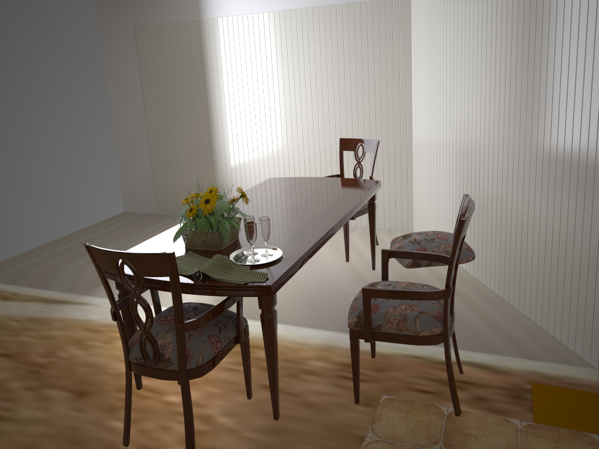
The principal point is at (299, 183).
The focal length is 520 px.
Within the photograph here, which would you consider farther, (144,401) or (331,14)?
(331,14)

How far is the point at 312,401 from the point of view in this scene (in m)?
2.30

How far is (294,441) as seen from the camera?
6.77 ft

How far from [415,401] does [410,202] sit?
7.92ft

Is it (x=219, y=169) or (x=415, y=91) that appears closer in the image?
(x=415, y=91)

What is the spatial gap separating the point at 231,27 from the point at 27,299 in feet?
9.25

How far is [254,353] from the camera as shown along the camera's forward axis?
2721 mm

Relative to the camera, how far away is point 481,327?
2.85 metres

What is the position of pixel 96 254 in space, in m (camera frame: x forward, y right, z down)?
(1.62, -0.64, 0.22)

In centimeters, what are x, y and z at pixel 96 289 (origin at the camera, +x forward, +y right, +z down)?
(368, -144, 75)

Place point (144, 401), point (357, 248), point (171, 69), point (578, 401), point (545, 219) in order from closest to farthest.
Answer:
point (578, 401), point (144, 401), point (545, 219), point (357, 248), point (171, 69)

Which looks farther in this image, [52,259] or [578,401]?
[52,259]

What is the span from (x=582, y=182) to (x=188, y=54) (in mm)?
3733

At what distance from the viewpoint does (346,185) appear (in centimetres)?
303

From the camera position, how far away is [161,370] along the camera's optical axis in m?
1.69

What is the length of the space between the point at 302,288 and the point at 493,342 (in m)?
1.28

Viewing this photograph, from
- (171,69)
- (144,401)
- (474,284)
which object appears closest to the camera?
(144,401)

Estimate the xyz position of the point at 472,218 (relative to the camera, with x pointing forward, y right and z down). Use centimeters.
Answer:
(346, 116, 24)

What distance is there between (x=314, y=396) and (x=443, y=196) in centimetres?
202

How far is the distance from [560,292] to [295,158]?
2.69 metres

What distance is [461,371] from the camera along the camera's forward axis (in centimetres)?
209

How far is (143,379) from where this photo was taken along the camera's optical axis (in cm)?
255

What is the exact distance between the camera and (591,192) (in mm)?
2345
